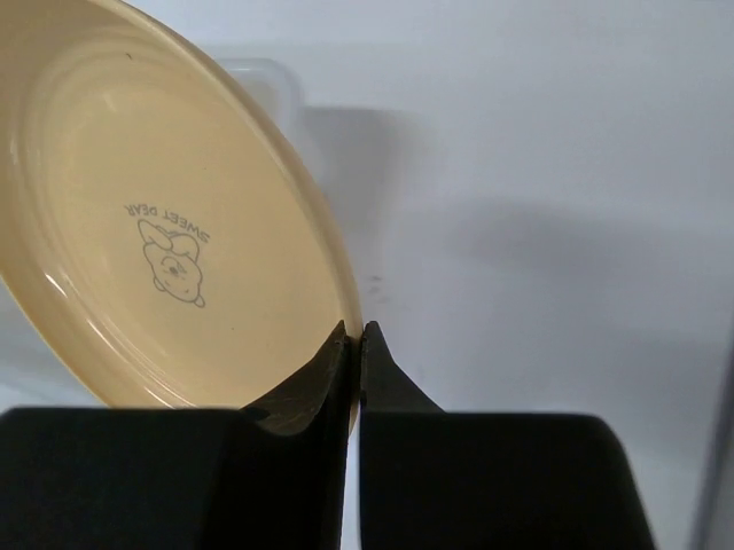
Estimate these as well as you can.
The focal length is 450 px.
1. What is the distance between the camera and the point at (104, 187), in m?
0.18
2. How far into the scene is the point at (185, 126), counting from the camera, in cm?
15
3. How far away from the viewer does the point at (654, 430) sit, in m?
0.35
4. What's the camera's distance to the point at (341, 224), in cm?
45
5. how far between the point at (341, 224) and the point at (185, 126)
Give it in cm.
30
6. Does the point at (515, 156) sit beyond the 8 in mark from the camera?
Yes.
